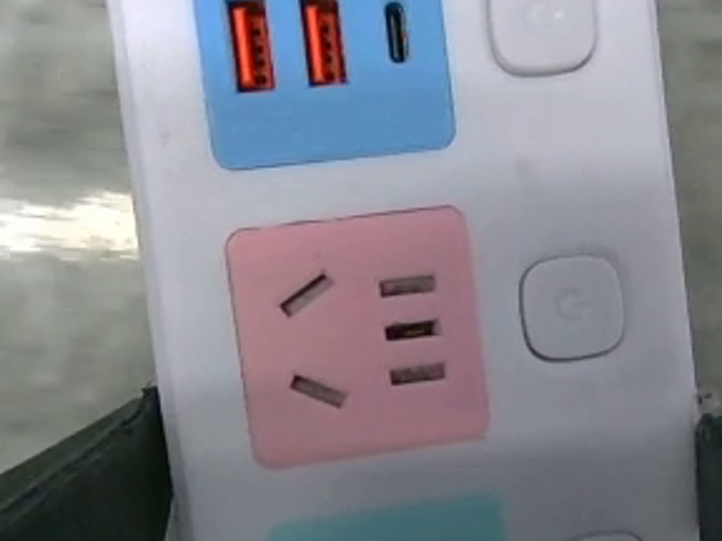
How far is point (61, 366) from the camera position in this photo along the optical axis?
16.8cm

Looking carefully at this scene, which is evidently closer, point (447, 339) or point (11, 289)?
point (447, 339)

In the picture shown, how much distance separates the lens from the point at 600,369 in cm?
13.7

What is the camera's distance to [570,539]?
0.137 m

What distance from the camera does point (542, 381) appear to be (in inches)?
5.39

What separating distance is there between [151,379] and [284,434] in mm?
41

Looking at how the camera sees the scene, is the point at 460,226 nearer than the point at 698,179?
Yes

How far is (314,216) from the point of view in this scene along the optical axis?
136 millimetres

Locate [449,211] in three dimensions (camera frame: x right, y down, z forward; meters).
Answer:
(0.013, -0.008, 0.136)

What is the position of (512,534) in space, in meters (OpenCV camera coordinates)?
(0.022, 0.038, 0.136)

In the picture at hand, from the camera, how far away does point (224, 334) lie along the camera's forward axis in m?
0.135

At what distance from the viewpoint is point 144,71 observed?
0.444 ft

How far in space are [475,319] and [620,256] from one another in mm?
23

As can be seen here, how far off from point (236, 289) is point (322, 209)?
0.62 inches

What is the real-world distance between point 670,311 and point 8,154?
0.356ft

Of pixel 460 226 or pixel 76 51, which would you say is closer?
pixel 460 226

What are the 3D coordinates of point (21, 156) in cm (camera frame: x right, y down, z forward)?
(-5.5, -1.8, 16.8)

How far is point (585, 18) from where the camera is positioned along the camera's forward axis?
0.138m

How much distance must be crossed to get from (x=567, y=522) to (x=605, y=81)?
6.3cm

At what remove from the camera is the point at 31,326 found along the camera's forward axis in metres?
0.167
